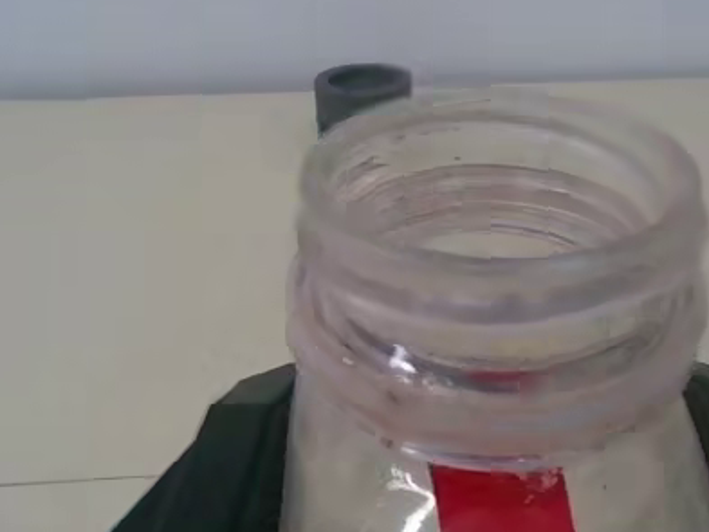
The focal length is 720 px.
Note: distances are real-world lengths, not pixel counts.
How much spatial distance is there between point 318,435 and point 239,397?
0.012 meters

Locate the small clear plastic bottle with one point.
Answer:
(497,482)

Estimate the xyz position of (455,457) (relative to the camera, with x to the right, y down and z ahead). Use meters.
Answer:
(0.010, 0.018, 0.065)

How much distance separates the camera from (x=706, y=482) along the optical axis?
68 millimetres

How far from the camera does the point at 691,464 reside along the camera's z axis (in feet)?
0.223

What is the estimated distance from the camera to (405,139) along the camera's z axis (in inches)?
3.08

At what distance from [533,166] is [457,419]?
3.2cm

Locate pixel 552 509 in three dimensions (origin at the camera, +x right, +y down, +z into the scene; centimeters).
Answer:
(1.8, 2.3, 6.3)

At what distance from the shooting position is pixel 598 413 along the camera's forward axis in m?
0.065

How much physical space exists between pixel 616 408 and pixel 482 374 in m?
0.014

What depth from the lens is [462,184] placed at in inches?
3.18

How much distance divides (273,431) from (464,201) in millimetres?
33

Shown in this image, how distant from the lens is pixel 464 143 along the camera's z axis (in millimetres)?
80

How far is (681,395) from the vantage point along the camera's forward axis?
7.0cm

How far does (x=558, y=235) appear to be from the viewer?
0.083m
